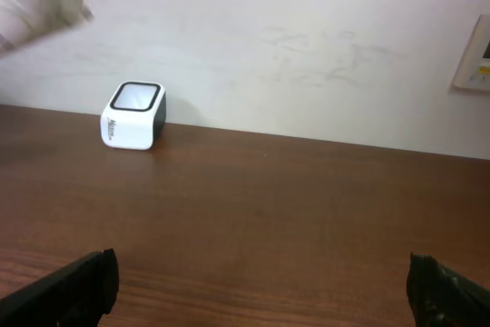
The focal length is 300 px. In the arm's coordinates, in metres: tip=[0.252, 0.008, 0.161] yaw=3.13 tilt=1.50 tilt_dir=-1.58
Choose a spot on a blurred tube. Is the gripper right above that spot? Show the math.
Blurred tube: at (22, 23)
Spot straight below the gripper: below the picture
Error right in the picture ≈ -0.176 m
Error up in the picture ≈ 0.166 m
Picture right, in the arm's axes = (cos(yaw), sin(yaw)) = (cos(3.13), sin(3.13)) = (-1.000, 0.012)
Picture up, in the arm's axes = (-sin(yaw), cos(yaw)) = (-0.012, -1.000)
Move = error right × picture right + error up × picture up = -0.176 × (-1.000, 0.012) + 0.166 × (-0.012, -1.000) = (0.174, -0.168) m
New position = tip + move = (0.252, 0.008) + (0.174, -0.168) = (0.426, -0.160) m
Length of the move = √(0.174² + (-0.168)²) = 0.242 m
Lined up (within 0.02 m)? 0.242 ≥ 0.02, so no
